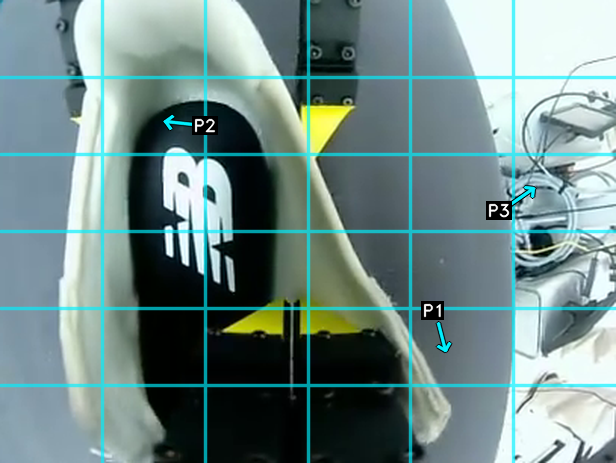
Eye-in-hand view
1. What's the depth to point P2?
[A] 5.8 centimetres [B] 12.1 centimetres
B
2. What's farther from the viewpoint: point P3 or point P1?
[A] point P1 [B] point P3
B
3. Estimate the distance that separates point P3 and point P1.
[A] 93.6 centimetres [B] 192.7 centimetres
A
